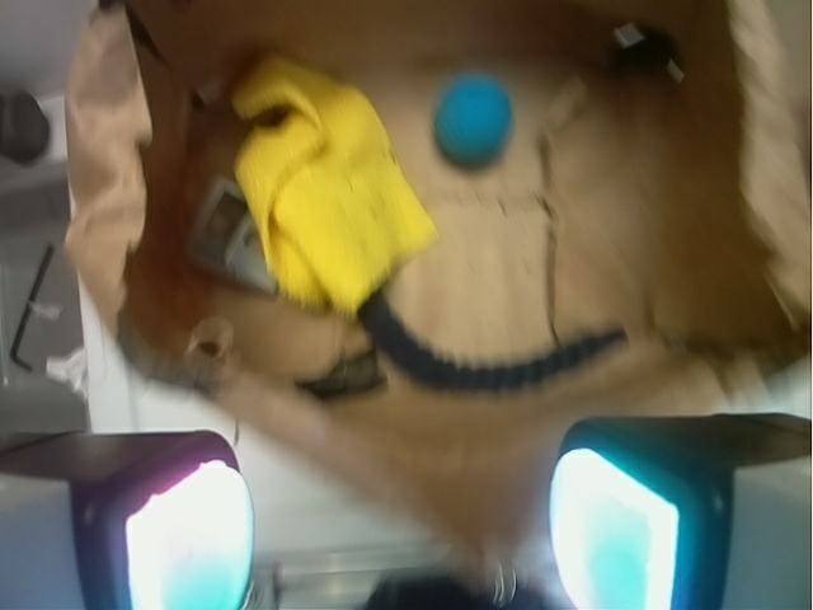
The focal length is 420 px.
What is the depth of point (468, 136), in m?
0.225
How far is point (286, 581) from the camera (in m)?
0.232
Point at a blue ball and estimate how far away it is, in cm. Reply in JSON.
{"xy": [473, 117], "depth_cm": 22.1}
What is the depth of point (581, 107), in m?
0.237
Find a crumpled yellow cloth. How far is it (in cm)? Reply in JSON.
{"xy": [324, 191], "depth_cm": 21.3}
